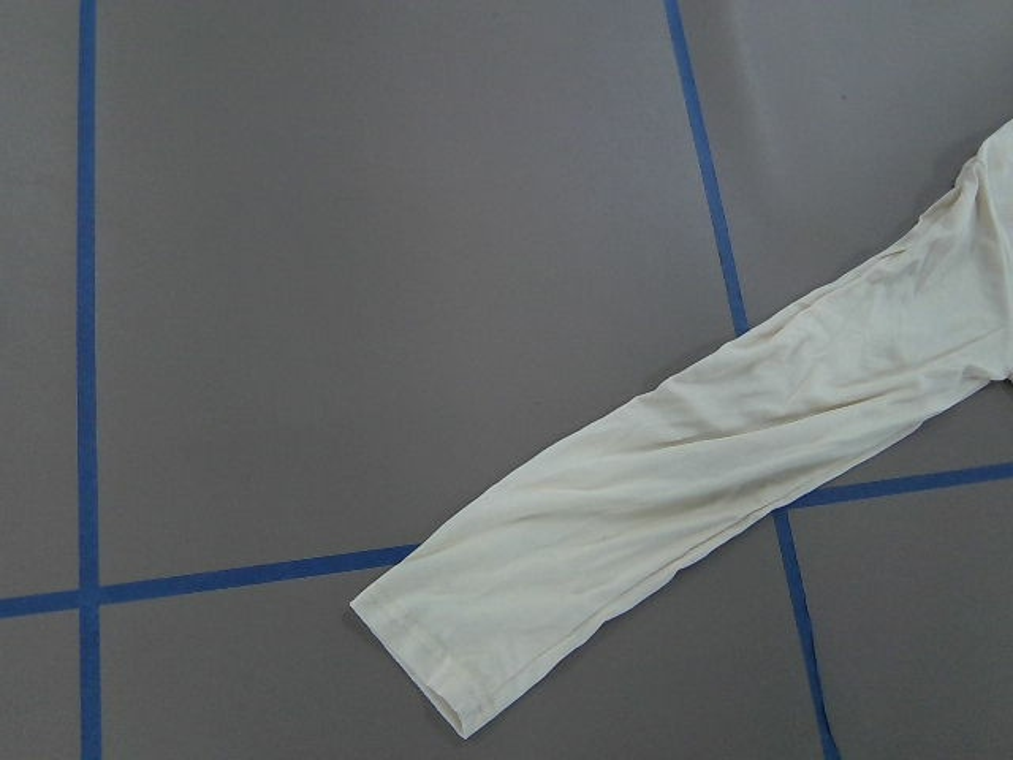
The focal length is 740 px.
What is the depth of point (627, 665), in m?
0.424
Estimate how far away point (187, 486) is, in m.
0.412
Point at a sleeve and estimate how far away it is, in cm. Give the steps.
Position in the image: (624, 502)
Edge pixels: (685, 369), (781, 505)
Apparent size = √((781 - 685)² + (505 - 369)²) = 166 px
Real size ≈ 10.3 cm
Depth = focal length · real size / apparent size = 740 · 10.3 / 166 = 45.9 cm
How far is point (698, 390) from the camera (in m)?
0.465
